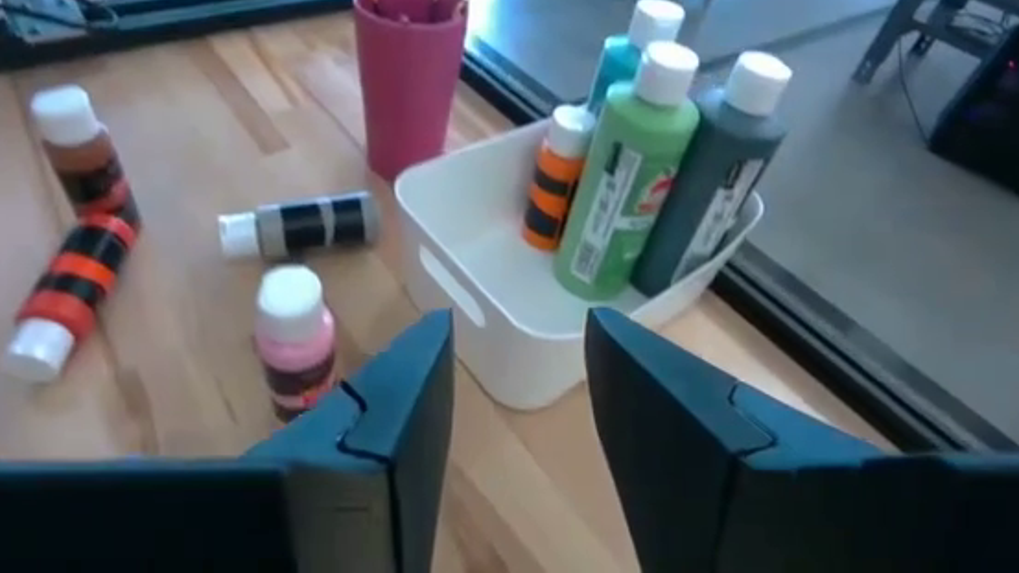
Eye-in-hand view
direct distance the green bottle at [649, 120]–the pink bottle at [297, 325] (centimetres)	19.6
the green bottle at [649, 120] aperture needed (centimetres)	4.8
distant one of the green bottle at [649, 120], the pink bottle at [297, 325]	green bottle
